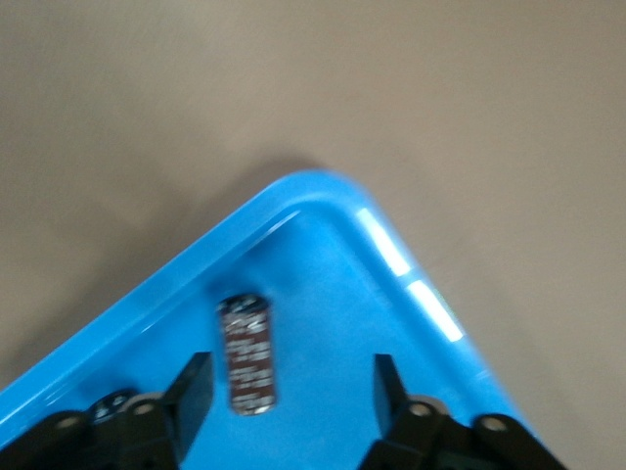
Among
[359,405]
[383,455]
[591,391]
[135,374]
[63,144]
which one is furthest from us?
[591,391]

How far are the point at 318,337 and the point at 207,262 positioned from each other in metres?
0.083

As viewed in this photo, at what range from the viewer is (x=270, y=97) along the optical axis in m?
0.197

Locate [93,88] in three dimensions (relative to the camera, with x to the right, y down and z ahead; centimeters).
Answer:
(-11.0, -7.4, 18.6)

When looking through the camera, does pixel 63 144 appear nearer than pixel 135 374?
Yes

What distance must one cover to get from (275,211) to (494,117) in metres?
0.138

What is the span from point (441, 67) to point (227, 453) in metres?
0.258

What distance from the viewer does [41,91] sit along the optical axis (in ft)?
0.601

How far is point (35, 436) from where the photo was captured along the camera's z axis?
0.098m

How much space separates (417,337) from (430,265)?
0.143 ft

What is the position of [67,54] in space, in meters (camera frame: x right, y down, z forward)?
(-0.120, -0.089, 0.181)

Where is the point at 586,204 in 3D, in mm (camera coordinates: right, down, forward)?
(169, -22, 235)

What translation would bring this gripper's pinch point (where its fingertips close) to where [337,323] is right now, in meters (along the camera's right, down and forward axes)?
(0.023, -0.013, 0.058)

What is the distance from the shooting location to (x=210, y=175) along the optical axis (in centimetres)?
20.2

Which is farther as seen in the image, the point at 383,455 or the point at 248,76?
the point at 248,76

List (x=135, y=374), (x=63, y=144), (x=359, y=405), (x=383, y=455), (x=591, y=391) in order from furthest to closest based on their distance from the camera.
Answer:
(x=591, y=391) > (x=359, y=405) > (x=135, y=374) > (x=63, y=144) > (x=383, y=455)

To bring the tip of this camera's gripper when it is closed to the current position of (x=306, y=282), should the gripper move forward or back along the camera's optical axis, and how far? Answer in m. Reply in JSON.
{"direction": "forward", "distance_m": 0.050}

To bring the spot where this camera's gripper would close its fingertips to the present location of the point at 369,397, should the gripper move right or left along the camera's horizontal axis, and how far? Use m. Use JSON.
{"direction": "right", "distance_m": 0.043}

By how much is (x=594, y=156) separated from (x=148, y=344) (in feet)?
0.932

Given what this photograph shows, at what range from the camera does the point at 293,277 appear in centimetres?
21.3

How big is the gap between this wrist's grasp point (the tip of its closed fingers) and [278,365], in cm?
6.1

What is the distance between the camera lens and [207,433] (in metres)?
0.226

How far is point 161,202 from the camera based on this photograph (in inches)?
7.93

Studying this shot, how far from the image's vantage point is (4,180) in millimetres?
189

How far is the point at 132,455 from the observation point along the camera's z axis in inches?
3.35

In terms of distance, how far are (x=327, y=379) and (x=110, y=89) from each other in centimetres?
19.7

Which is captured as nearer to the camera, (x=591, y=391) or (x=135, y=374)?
(x=135, y=374)
